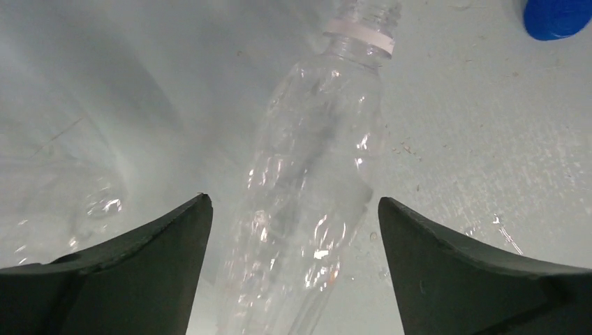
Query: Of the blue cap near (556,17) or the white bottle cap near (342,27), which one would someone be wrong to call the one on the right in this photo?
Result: The white bottle cap.
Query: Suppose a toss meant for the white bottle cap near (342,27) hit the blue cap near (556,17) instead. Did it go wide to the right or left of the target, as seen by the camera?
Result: Right.
